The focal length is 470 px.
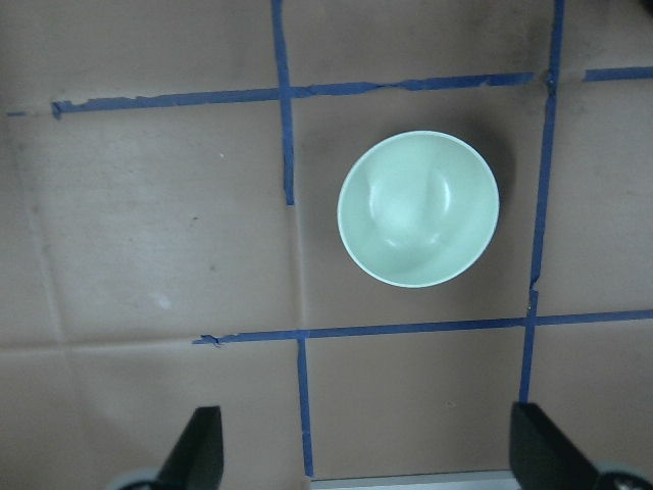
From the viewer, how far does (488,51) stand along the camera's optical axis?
41.0cm

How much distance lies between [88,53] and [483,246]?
0.380 meters

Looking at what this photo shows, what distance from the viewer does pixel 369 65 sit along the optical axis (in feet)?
1.355

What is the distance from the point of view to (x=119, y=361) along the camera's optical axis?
0.498m

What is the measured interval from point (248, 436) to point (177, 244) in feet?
0.767

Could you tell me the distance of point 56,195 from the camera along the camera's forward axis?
0.443 metres

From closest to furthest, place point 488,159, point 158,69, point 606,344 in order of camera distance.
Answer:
point 158,69 → point 488,159 → point 606,344

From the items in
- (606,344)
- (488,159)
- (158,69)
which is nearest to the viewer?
(158,69)

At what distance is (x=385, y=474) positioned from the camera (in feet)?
1.796

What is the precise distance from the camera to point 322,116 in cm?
42.6

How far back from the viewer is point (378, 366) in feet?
1.652

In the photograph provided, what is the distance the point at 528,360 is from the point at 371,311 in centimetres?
17.8

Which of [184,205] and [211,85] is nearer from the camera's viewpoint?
[211,85]

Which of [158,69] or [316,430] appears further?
[316,430]

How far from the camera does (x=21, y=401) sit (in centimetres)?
51.2

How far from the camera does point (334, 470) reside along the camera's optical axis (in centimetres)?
54.4

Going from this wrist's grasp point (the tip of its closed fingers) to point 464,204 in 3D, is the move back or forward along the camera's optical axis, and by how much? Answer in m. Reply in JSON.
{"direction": "forward", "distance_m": 0.270}

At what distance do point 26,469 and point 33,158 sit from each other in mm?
364

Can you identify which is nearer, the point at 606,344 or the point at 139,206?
the point at 139,206

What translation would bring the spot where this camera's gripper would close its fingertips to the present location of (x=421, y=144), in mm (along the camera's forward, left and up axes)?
(245, -66, 144)

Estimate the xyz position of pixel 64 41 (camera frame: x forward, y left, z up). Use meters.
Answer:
(0.403, 0.230, 0.172)

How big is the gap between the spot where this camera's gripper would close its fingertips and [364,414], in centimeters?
38.6

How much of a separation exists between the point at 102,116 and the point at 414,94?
11.04 inches

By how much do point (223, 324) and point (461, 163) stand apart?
28.2 centimetres

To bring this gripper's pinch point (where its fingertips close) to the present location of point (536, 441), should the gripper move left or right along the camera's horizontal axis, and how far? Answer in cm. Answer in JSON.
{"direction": "right", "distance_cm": 4.4}

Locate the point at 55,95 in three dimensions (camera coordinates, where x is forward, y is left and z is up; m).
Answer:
(0.416, 0.245, 0.130)

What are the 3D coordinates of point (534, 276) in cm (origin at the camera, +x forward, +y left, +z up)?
(47.4, -20.3, -3.5)
